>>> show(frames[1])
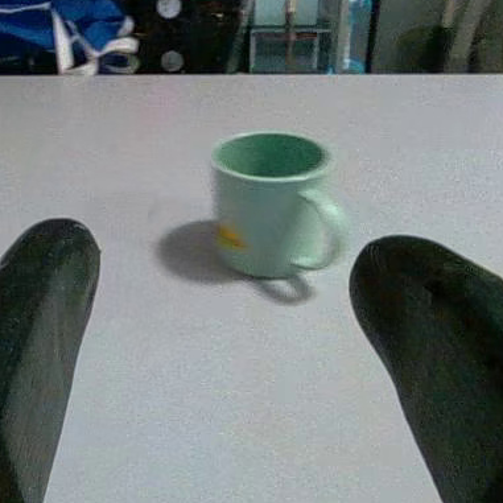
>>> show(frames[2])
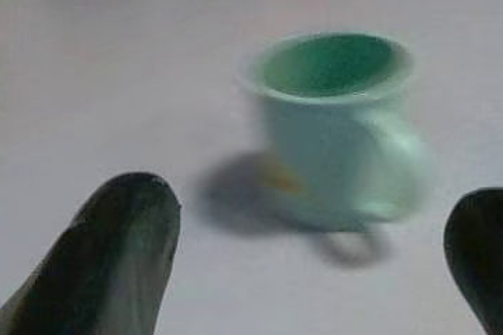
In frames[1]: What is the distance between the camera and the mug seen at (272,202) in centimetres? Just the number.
33
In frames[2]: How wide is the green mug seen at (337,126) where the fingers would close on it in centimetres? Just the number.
7
